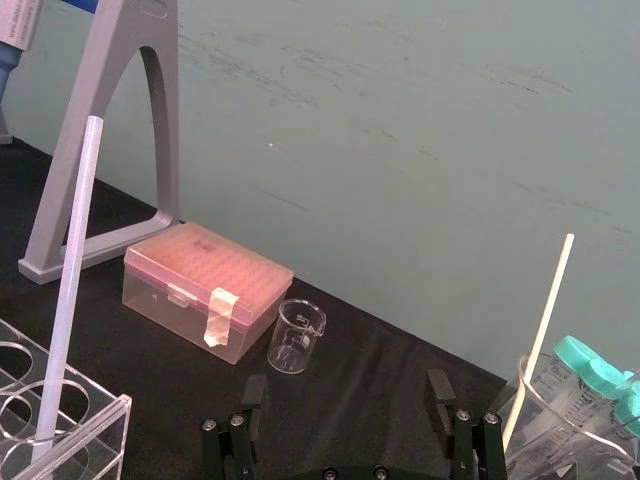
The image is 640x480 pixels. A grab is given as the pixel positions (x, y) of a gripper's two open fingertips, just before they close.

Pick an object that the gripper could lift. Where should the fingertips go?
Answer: [[265, 359], [326, 338]]

